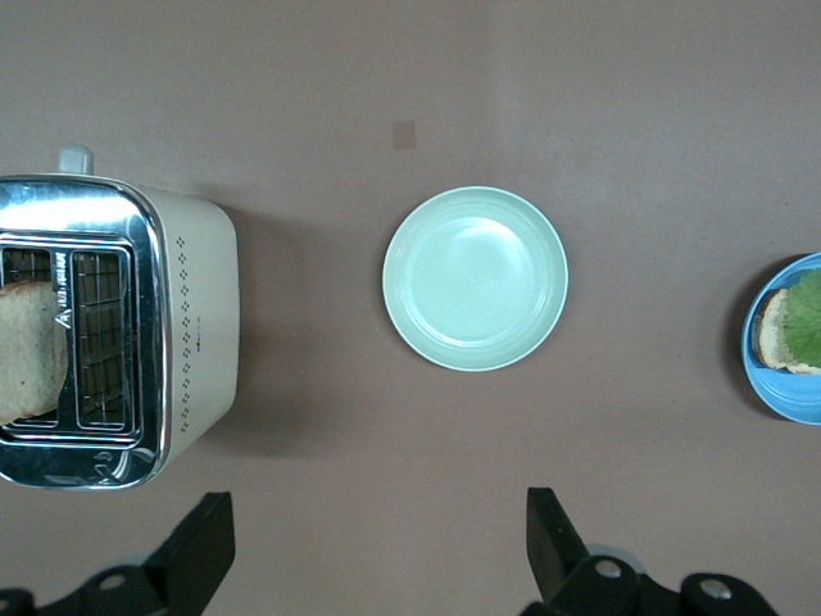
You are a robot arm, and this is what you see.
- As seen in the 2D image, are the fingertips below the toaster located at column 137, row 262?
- Yes.
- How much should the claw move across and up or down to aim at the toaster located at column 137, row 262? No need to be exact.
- Just 0.20 m to the left and 0.08 m up.
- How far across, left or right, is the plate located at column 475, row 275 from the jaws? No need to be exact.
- Probably 0.08 m to the right.
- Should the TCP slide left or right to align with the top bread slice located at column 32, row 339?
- Left, that's it.
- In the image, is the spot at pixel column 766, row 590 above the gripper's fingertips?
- No.
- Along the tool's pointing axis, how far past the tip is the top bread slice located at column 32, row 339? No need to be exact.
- Roughly 0.21 m ahead of the tips.
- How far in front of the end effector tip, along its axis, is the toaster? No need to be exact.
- Close to 0.21 m.
